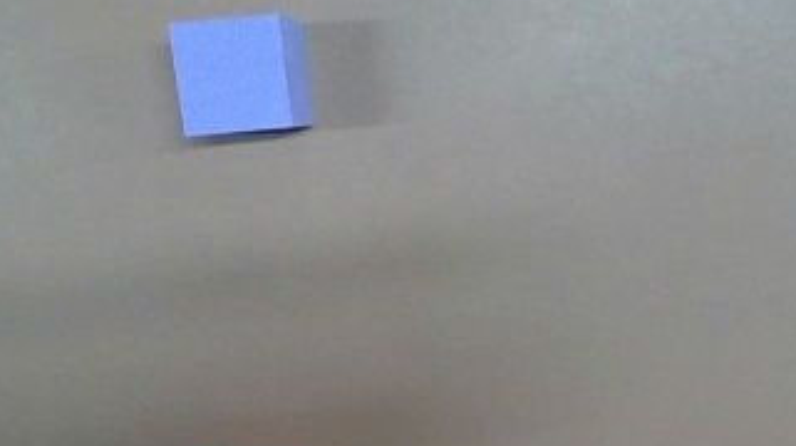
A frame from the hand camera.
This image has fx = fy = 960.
Edge to edge, how wide is the blue block, in inches? Just the number.
2.8

Tell me the distance from the viewpoint to the blue block. Use inches. Just the number.
20.1

